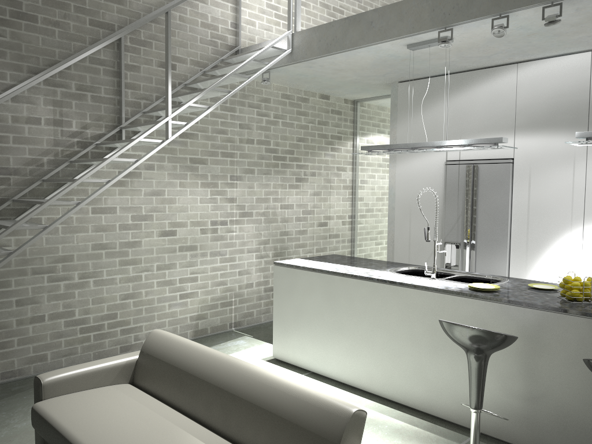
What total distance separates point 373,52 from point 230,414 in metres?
3.59

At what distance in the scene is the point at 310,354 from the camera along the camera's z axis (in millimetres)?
4718

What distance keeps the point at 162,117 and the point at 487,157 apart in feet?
11.2

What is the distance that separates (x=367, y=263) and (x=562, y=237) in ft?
6.15

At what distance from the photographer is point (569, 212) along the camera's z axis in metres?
4.86

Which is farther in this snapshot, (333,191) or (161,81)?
(333,191)

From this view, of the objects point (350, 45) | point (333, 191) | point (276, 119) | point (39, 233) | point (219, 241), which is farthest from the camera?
point (333, 191)

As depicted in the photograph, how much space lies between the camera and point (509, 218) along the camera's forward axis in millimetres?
5247

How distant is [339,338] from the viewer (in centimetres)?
446

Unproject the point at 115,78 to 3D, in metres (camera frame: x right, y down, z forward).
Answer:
(-1.74, -1.39, 4.95)

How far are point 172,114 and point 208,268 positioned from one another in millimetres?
2054

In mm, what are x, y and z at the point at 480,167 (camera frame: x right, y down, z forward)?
(1951, -579, 5432)

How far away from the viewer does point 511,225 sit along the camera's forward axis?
526 cm

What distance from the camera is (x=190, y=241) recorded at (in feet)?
18.5

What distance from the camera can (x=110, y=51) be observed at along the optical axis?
4.90m

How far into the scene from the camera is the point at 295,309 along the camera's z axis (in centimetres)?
484

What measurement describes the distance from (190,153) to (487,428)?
12.7 ft

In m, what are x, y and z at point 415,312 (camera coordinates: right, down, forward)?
(0.91, 0.69, 3.90)

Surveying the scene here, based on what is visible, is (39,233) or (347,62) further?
(347,62)

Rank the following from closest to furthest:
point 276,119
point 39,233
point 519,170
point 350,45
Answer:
point 39,233 < point 350,45 < point 519,170 < point 276,119

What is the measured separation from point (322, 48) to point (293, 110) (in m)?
1.66

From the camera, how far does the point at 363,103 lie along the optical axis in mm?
7352
